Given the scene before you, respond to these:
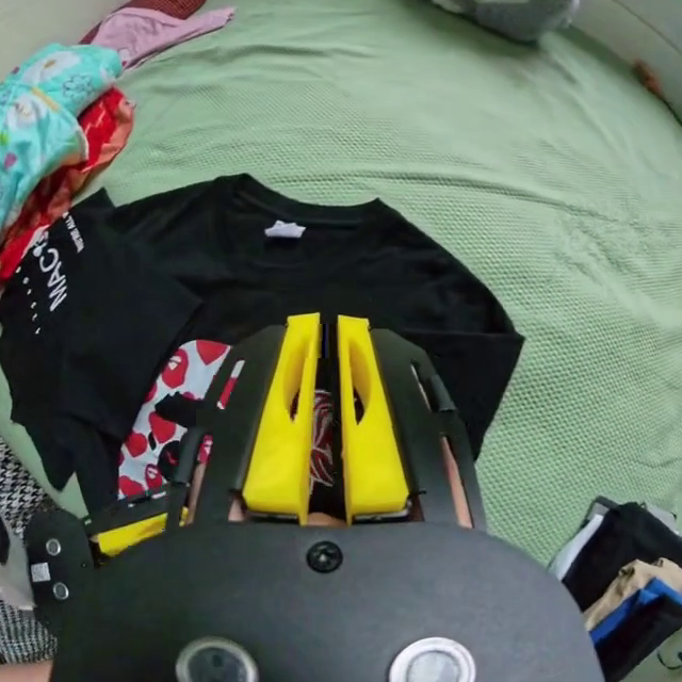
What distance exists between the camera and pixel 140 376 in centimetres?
29.1

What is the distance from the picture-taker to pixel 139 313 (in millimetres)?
300

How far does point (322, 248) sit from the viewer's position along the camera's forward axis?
0.32 m

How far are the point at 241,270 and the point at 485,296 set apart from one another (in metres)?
0.27

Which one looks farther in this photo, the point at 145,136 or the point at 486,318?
the point at 145,136

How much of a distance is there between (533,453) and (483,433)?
0.259ft

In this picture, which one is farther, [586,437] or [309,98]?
[309,98]

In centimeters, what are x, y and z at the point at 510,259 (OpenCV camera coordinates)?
(20.3, -9.5, 31.3)

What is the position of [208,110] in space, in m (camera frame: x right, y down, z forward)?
(-0.219, -0.378, 0.370)

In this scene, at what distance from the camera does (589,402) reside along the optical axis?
0.29 meters

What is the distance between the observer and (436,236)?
0.32 meters

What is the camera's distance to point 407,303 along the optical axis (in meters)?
0.31

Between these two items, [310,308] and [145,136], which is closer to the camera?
[310,308]

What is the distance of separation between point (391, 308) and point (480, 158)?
0.26 meters

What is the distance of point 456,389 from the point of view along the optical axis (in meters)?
0.29

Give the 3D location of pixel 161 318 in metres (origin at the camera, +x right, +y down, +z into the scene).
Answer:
(-0.203, -0.025, 0.299)

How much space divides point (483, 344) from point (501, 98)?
0.45m

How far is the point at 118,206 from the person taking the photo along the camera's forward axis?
13.62 inches

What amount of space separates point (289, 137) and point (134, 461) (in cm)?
46.9

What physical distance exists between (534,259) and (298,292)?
0.29m

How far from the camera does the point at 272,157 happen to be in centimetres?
34.1
